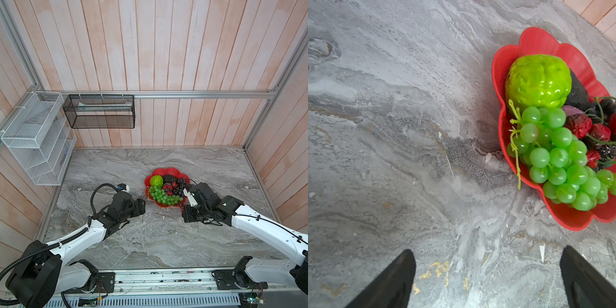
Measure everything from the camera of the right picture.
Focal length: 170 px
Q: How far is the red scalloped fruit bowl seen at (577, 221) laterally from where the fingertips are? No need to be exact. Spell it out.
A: Right ten centimetres.
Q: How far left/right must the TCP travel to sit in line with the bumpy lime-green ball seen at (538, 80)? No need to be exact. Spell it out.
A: Right six centimetres.
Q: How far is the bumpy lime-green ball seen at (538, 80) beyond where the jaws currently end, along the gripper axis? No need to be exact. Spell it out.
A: Thirteen centimetres.
